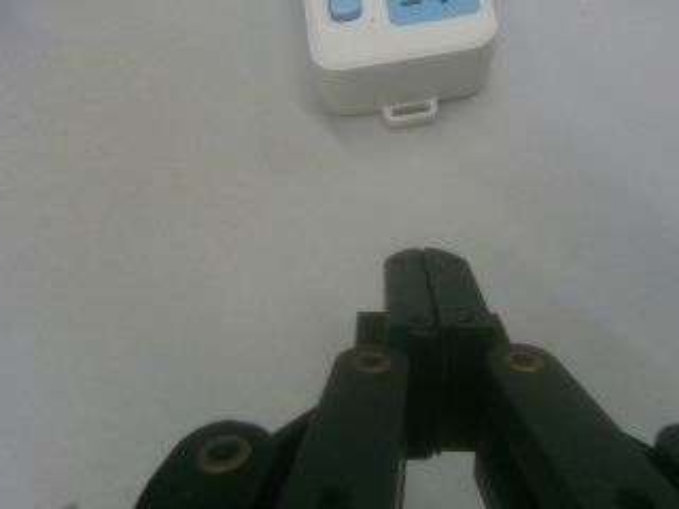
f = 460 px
From the viewpoint of this photo, the surface at x=556, y=469 is 4.9cm away.
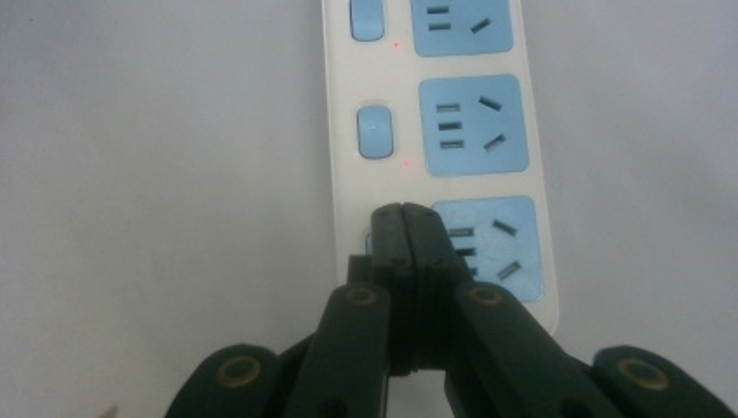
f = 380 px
From the viewpoint of this photo, the blue socket panel at x=474, y=126 is 12.9cm away.
